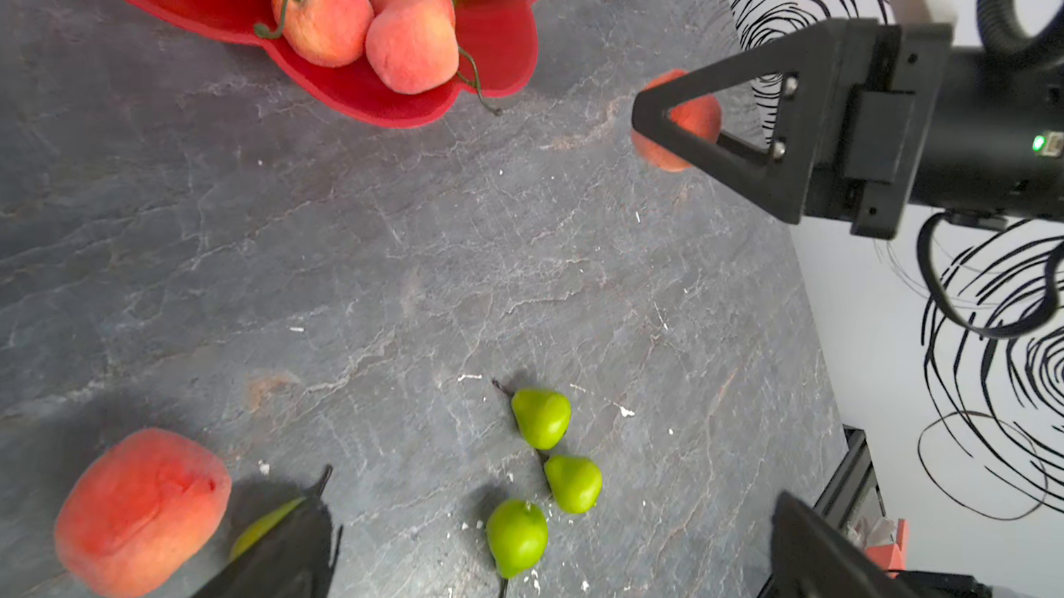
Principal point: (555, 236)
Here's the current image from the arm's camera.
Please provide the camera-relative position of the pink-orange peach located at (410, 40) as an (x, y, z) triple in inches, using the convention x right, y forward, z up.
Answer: [-2.4, 8.1, 3.3]
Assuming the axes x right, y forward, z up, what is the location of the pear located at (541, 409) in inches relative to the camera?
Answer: [-0.3, 10.4, -3.3]
